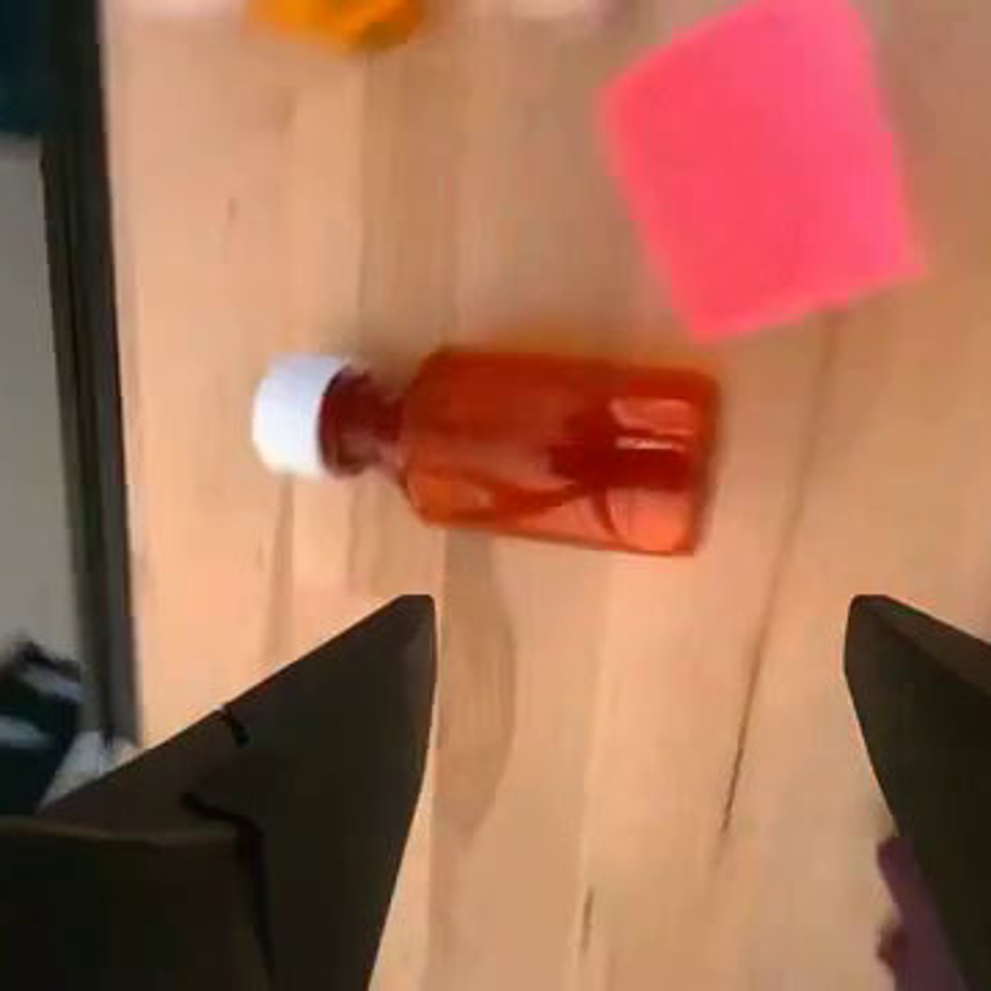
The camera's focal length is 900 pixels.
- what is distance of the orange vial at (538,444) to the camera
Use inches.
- Somewhere near 7.9 in.
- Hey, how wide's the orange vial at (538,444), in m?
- About 0.041 m, judging by the image.
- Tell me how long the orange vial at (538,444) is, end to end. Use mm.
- That's around 107 mm.
